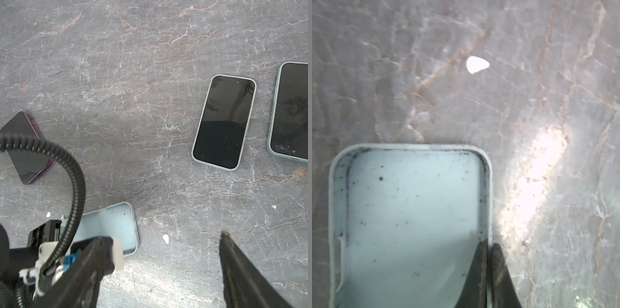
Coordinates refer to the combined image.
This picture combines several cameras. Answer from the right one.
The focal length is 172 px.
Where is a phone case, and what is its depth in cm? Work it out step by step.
Pixel: (413, 213)
Edges: (328, 226), (491, 226)
Size in pixels = 491 - 328 = 163 px
Physical size: about 8.2 cm
Distance = focal length * physical size / size in pixels = 172 * 8.2 / 163 = 8.7 cm
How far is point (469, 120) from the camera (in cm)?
9.8
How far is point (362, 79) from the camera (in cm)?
8.7
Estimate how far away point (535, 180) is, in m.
0.106
